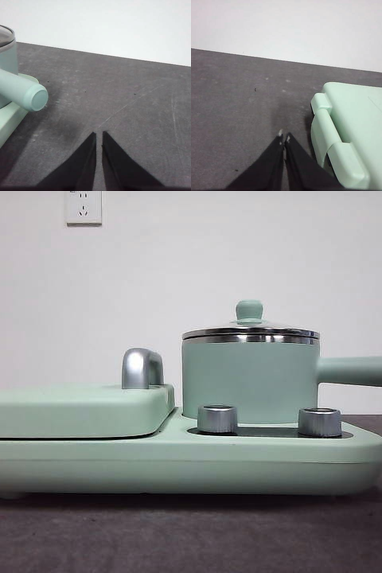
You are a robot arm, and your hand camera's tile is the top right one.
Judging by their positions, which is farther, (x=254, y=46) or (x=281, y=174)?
(x=254, y=46)

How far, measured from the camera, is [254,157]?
10.77 inches

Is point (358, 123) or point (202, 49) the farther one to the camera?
point (202, 49)

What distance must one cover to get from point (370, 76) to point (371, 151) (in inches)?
22.07

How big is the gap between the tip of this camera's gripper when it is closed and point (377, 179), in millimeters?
106

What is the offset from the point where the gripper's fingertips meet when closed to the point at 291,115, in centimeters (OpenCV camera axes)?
(1.2, 1.4, 26.2)

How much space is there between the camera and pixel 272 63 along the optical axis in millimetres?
655

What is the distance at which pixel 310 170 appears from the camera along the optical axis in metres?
0.076

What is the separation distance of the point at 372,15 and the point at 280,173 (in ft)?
2.333

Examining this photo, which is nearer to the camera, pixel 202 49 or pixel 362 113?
pixel 362 113

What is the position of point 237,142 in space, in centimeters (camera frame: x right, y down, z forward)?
(-7.9, 7.7, 29.3)

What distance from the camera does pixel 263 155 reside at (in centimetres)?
9.0

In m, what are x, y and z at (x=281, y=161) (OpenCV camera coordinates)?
(-0.003, 0.037, 0.100)

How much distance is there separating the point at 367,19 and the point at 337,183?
2.347 feet

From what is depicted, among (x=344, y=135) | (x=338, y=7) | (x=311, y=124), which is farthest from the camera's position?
(x=338, y=7)

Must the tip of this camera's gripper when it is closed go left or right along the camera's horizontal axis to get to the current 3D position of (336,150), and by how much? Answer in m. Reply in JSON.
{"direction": "right", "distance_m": 0.057}

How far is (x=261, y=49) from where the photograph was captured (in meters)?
0.686

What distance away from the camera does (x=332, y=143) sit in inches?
8.64

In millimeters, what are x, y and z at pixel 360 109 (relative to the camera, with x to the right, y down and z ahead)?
(112, 21, 274)

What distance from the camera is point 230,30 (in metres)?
0.644

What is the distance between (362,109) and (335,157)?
105mm

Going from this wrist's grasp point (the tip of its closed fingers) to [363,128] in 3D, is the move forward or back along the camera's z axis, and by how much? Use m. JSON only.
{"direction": "forward", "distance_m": 0.107}

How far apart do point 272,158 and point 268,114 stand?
0.292 meters

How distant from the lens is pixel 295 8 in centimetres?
62.3

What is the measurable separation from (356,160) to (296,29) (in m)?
0.561

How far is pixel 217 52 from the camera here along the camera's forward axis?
676 mm

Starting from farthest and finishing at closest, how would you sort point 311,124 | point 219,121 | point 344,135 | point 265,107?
point 265,107 → point 311,124 → point 219,121 → point 344,135
